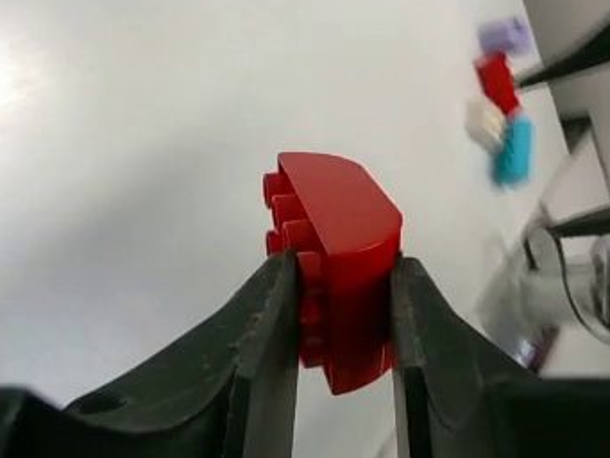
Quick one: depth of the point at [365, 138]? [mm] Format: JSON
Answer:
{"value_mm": 523}
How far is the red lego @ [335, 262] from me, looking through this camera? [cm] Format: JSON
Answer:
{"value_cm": 13.3}
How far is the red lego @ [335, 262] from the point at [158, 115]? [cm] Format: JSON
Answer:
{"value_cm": 27.2}
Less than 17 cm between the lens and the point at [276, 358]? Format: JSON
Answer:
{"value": true}
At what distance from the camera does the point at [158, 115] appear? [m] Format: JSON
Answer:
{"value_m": 0.383}
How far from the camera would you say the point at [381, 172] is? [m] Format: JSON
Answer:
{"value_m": 0.535}
